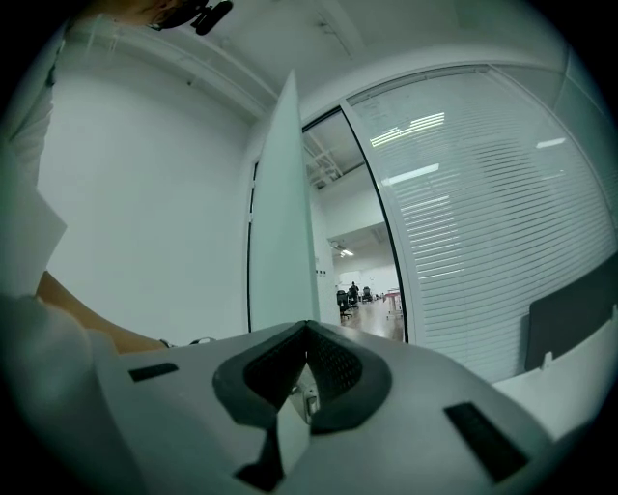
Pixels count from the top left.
Compute the depth of pixel column 181, row 281 in camera coordinates.
A: 78.9 cm
B: 123.8 cm
A
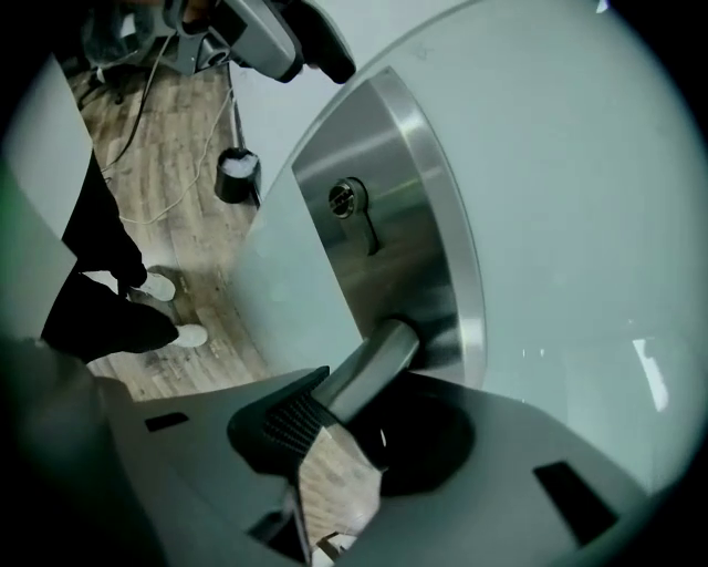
Compute the depth of pixel column 272, row 172 in camera coordinates.
A: 40.3 cm
B: 23.1 cm
C: 122.9 cm
D: 70.4 cm
D
